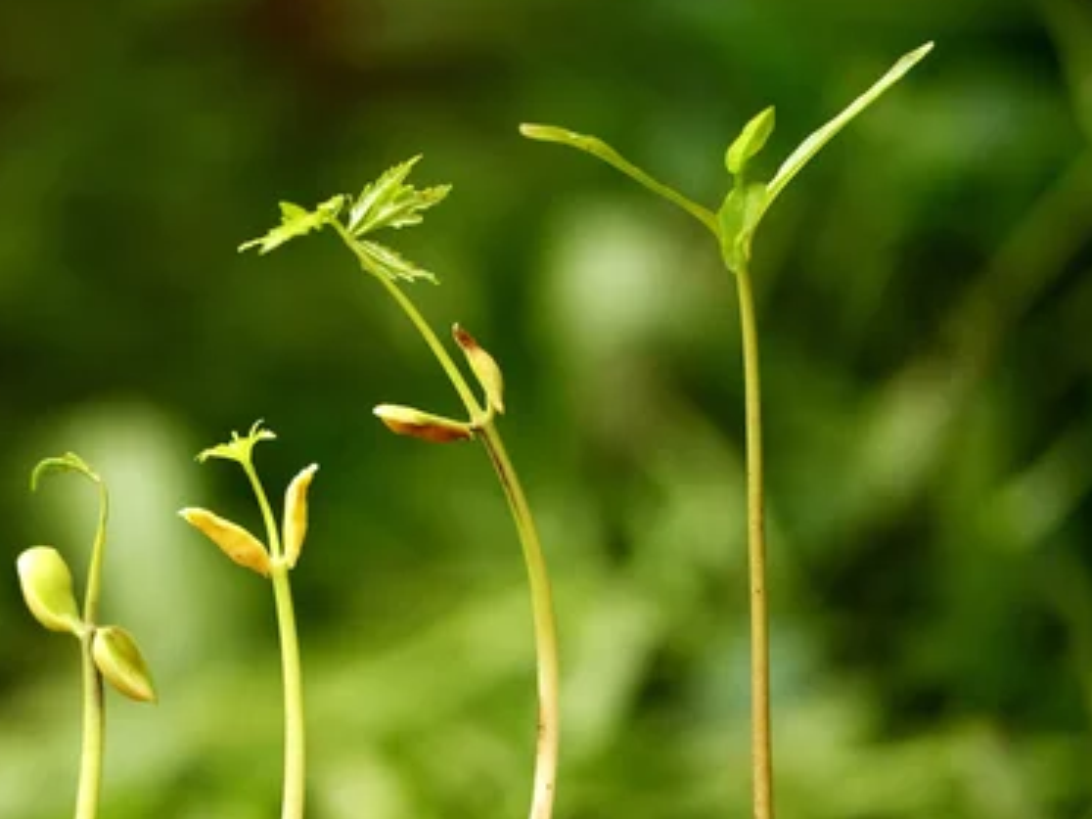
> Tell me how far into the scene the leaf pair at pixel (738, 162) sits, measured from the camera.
43.2 cm
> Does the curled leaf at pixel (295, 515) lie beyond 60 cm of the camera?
no
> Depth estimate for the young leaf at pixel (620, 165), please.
42.3 cm
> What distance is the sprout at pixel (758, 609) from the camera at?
44.0 cm
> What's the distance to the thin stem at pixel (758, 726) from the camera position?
44.2 cm
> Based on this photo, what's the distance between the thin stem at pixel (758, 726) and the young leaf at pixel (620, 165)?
8.7 cm
